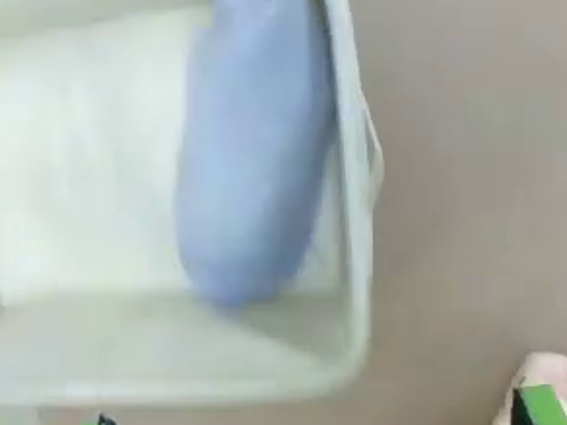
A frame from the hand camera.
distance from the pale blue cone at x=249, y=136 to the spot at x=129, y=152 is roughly 17 cm
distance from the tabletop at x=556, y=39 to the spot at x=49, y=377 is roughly 37 cm
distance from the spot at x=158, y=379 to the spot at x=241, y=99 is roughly 15 cm
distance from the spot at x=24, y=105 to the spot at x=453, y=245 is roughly 30 cm
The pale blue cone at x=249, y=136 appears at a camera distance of 31 cm.
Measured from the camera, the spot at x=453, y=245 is 45 cm away.
